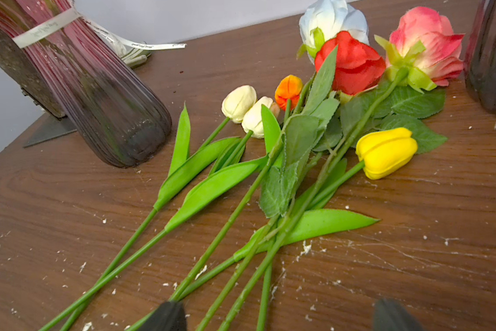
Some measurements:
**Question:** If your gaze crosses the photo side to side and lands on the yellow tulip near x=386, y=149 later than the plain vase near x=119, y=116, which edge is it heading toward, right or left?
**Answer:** right

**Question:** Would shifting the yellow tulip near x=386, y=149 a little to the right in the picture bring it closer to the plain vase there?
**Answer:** no

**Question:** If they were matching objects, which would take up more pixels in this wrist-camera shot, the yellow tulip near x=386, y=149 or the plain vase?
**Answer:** the yellow tulip

